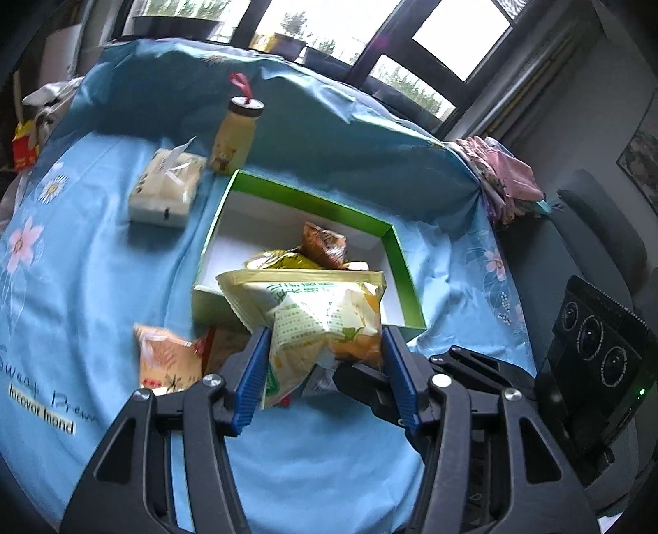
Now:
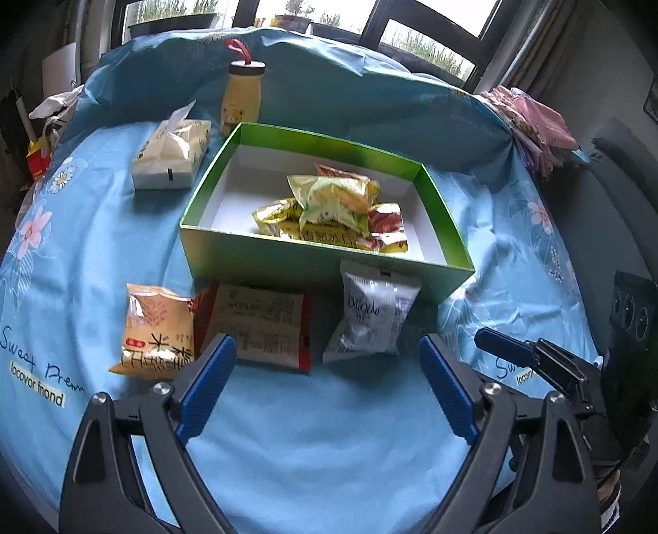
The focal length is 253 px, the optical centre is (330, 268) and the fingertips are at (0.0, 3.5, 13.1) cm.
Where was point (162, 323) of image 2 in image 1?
[173, 365]
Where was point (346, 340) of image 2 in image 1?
[323, 383]
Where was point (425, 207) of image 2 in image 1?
[389, 262]
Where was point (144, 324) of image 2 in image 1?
[157, 366]
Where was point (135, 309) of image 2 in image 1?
[148, 352]
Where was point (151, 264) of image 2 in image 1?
[152, 304]
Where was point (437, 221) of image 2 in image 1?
[399, 279]
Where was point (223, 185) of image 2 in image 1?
[216, 230]
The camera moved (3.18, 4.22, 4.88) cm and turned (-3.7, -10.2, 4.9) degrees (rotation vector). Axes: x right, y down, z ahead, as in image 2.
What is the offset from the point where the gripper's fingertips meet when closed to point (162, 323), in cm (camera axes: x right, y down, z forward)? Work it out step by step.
Match in image 1: (173, 365)
Lens distortion: significant, but it mostly cancels in the depth
Without the rotation = (173, 365) rotated by (3.7, 10.2, -4.9) degrees = (239, 349)
Shift in x = 239 − 162 = 77 px
Pixels from centre = 239 − 330 = -91 px
Depth = (focal length × move right − pixels from centre × move ahead) / shift = (253 × 3.18 − (-91) × 4.88) / 77 = (804.54 − (-444.08)) / 77 = 1248.62 / 77 = 16.2 cm
Right of the camera ≈ -13.1 cm
Down from the camera ≈ 4.2 cm
From the fingertips = (right, down, depth) − fingertips = (-13.1, 4.2, 16.2) − (0.0, 3.5, 13.1) = (-13.1, 0.7, 3.1) cm
Between the fingers? no
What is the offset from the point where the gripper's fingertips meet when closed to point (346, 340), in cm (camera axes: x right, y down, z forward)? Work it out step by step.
Match in image 1: (323, 383)
Lens distortion: small
Without the rotation = (323, 383) rotated by (3.7, 10.2, -4.9) degrees = (377, 364)
Shift in x = 377 − 346 = 31 px
Pixels from centre = 377 − 330 = 47 px
Depth = (focal length × move right − pixels from centre × move ahead) / shift = (253 × 3.18 − 47 × 4.88) / 31 = (804.54 − 229.36) / 31 = 575.18 / 31 = 18.6 cm
Right of the camera ≈ 1.3 cm
Down from the camera ≈ 5.5 cm
From the fingertips = (right, down, depth) − fingertips = (1.3, 5.5, 18.6) − (0.0, 3.5, 13.1) = (1.3, 2.0, 5.5) cm
Between the fingers? no
